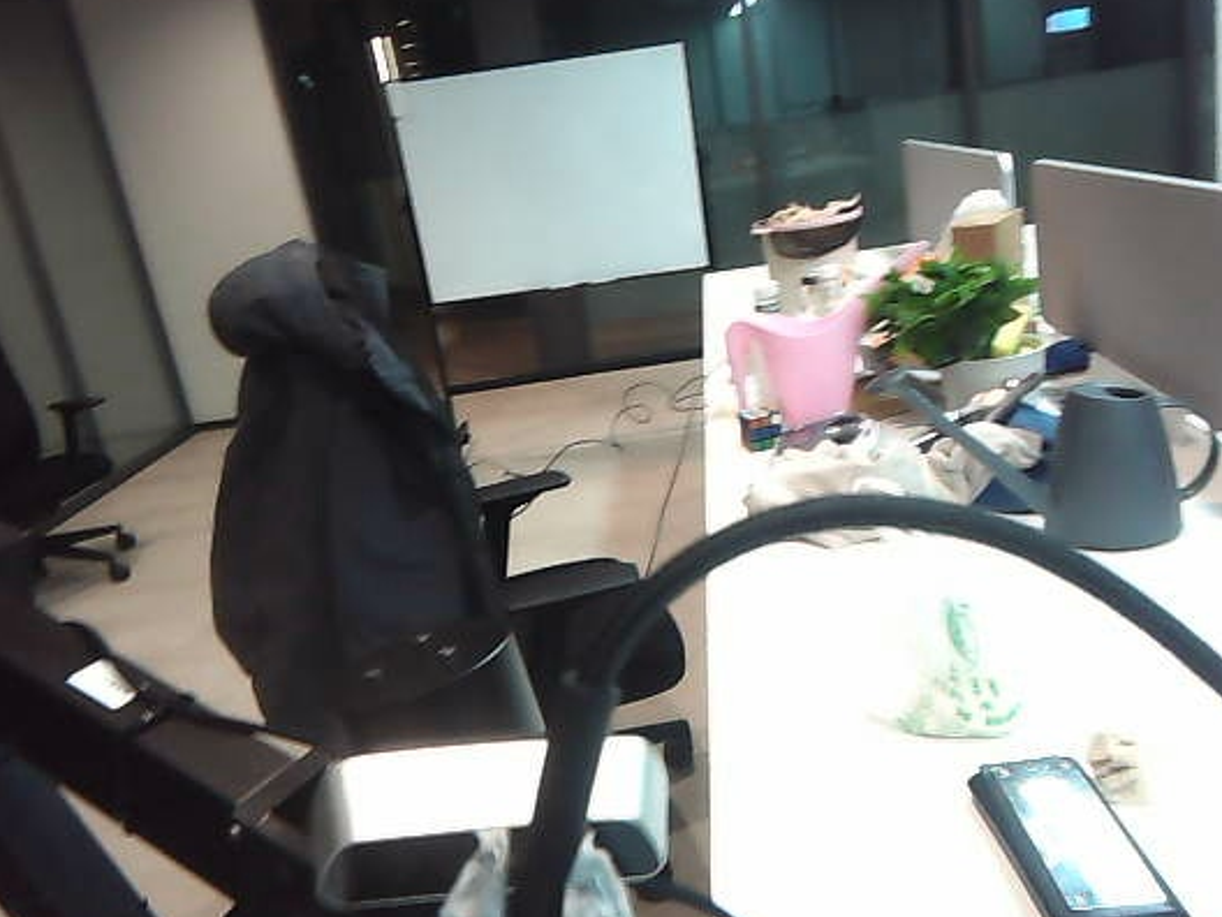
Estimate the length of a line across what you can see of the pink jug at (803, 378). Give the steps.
Actual span: about 16.4 cm
Edges: (793, 316), (811, 421)
Span in the image = sqrt((811 - 793)^2 + (421 - 316)^2) = 107 px
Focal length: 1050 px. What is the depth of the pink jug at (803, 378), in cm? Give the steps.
Depth = focal length * actual span / span in the image = 1050 * 16.4 / 107 = 160.9 cm
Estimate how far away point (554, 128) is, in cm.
373.2
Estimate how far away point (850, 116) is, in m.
4.133
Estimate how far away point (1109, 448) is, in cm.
117.2
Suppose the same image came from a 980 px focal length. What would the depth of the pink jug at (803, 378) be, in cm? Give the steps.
Depth = focal length * actual span / span in the image = 980 * 16.4 / 107 = 150.2 cm
